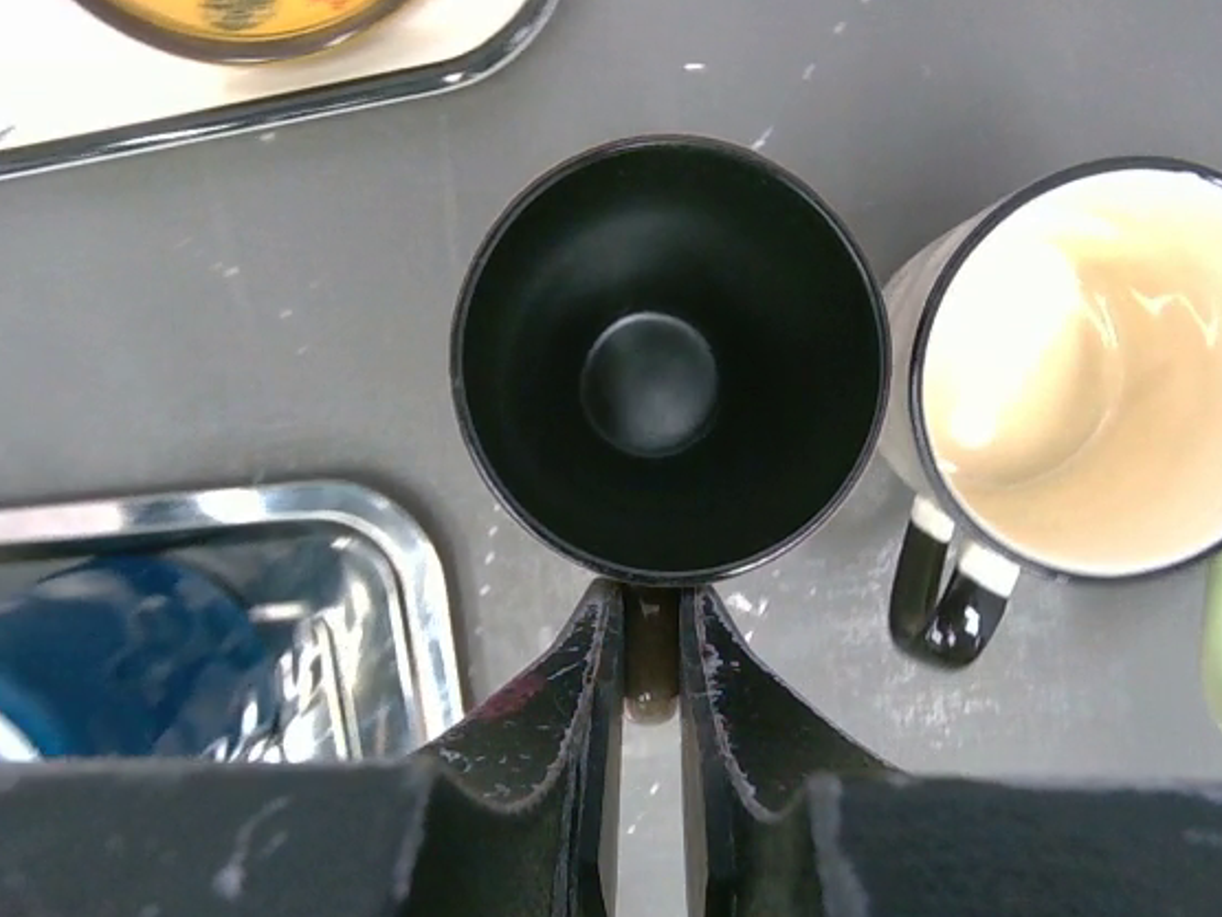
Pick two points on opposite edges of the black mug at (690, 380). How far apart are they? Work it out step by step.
Real span: about 6.3 cm
Edge pixels: (513, 203), (825, 515)
Span in pixels = sqrt((825 - 513)^2 + (515 - 203)^2) = 441 px
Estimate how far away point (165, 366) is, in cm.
27.0
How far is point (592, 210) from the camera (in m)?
0.13
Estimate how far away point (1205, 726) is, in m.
0.28
